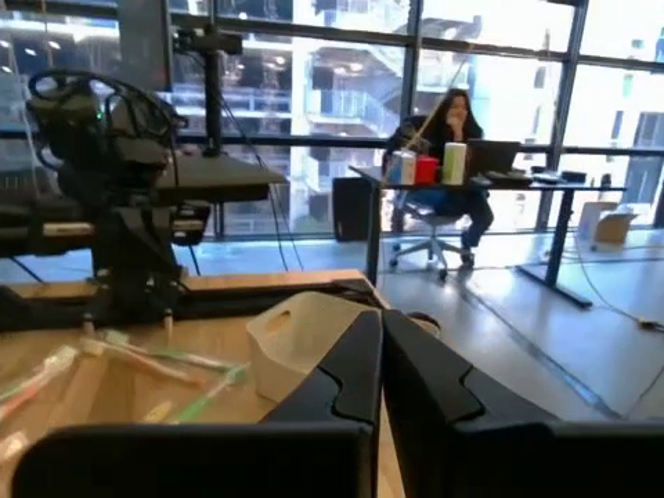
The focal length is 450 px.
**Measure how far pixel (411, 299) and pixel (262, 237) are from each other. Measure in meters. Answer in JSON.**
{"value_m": 1.43}

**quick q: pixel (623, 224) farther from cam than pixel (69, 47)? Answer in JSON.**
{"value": true}

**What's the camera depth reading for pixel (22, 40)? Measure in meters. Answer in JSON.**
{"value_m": 3.04}

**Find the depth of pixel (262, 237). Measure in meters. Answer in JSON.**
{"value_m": 3.75}

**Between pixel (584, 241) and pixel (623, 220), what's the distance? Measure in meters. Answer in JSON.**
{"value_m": 0.38}

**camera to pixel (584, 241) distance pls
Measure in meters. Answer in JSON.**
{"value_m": 4.05}

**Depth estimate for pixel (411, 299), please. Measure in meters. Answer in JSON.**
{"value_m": 2.96}

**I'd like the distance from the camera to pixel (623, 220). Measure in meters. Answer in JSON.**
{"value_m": 3.98}

